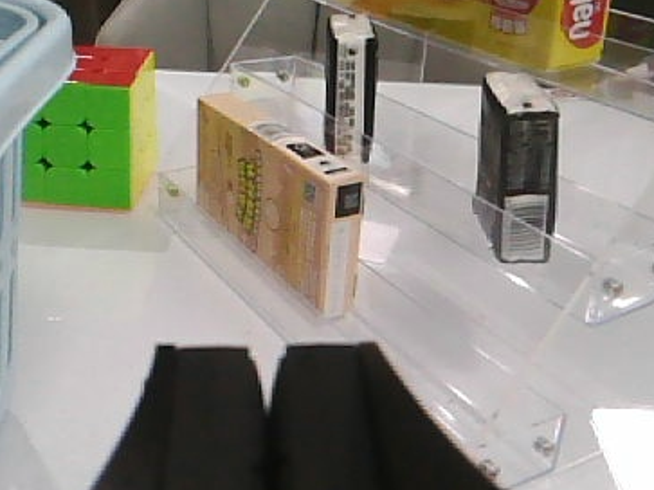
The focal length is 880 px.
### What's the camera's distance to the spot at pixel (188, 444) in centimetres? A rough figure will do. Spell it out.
nine centimetres

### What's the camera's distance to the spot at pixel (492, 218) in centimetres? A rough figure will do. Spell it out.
forty-one centimetres

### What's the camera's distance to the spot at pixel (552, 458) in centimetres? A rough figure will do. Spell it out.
forty-one centimetres

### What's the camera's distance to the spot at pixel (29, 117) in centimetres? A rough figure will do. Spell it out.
twenty-eight centimetres

